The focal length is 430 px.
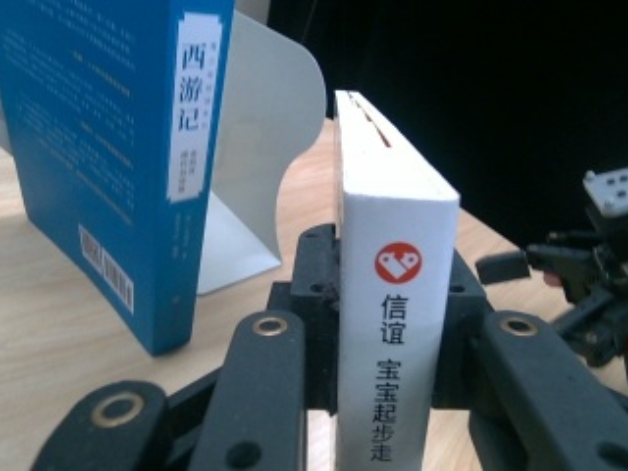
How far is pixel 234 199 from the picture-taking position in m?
0.401

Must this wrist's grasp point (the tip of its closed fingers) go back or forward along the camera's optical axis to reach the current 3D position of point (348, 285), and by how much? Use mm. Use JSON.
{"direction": "back", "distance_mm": 43}

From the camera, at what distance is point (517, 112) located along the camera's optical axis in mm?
1144

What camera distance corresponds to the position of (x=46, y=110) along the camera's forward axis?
0.245m

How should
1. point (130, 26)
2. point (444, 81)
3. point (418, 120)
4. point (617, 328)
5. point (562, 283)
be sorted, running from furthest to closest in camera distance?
point (418, 120), point (444, 81), point (562, 283), point (617, 328), point (130, 26)

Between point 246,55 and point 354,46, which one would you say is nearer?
point 246,55

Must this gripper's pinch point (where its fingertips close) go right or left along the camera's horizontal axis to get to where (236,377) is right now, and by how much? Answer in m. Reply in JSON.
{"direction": "left", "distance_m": 0.024}

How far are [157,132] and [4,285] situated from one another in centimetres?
19.1

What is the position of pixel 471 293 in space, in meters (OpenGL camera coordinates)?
(0.029, -0.011, -0.076)

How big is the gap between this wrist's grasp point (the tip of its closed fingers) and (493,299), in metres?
0.348

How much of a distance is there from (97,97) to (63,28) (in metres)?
0.034

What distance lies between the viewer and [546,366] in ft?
0.202

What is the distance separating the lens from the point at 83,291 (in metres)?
0.299

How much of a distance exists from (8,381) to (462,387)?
259mm

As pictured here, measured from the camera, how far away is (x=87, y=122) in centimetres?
22.0

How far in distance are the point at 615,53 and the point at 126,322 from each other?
44.55 inches

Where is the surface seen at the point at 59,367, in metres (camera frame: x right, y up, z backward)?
(-0.149, -0.078, -0.253)

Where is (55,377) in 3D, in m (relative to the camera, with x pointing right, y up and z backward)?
(-0.148, -0.082, -0.248)

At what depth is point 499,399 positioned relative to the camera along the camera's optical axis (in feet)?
0.223

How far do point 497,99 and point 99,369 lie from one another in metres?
1.220

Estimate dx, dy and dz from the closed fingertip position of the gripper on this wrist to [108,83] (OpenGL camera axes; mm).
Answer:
(-106, 76, -81)

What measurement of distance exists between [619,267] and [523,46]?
103.1cm

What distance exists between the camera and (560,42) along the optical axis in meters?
1.016

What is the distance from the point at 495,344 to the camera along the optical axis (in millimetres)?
68

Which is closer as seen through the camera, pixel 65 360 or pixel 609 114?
pixel 65 360

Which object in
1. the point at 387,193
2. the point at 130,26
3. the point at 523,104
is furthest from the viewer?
the point at 523,104

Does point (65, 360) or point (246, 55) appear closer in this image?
point (65, 360)
